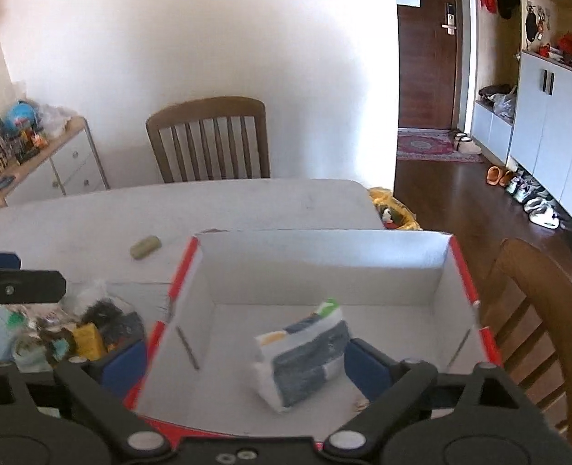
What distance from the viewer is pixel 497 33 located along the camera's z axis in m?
2.102

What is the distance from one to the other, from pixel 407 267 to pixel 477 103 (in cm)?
281.9

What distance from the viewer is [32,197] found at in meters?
0.915

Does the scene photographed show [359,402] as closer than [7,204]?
Yes

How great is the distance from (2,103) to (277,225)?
1434mm

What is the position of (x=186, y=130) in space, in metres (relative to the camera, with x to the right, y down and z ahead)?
(-0.378, -0.403, 1.256)

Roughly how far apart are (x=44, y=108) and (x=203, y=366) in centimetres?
143.7

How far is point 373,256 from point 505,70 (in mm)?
3042

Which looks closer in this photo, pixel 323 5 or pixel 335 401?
pixel 335 401

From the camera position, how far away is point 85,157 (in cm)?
125.6

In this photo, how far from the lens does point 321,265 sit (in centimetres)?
37.7

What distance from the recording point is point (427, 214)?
6.295 ft

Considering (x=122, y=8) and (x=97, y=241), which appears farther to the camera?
(x=122, y=8)

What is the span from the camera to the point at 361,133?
1.336 meters

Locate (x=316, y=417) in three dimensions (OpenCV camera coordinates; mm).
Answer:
(33, 176, 295)

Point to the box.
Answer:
[324, 262]

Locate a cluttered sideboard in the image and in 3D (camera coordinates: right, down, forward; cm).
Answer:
(39, 156), at (-89.3, -30.5, 100.2)

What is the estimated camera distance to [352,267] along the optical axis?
1.232ft

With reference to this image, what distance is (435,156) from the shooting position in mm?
2488

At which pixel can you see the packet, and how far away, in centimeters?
(303, 362), 30.2 centimeters
